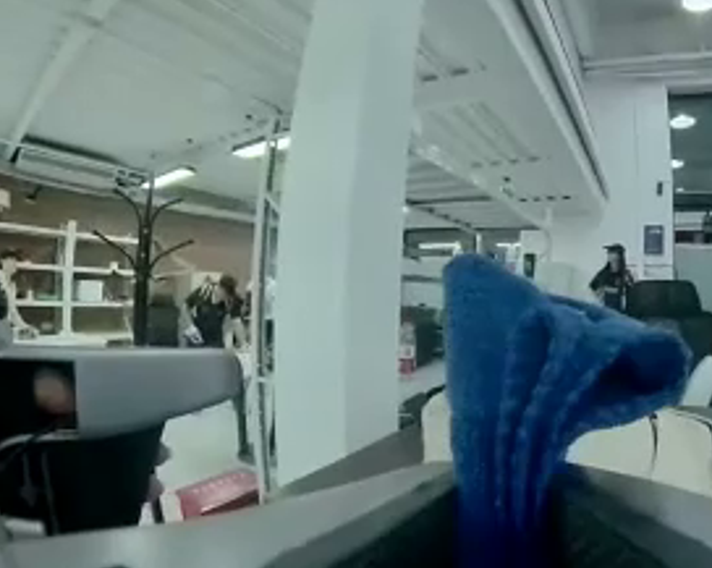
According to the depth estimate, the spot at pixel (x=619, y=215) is 16 ft from the camera.
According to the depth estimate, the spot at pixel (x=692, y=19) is 12 ft from the camera.
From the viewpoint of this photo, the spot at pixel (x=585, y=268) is 17 ft away.
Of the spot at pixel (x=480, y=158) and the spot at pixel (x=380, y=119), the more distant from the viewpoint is the spot at pixel (x=480, y=158).
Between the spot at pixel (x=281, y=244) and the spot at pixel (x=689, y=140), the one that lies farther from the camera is the spot at pixel (x=689, y=140).
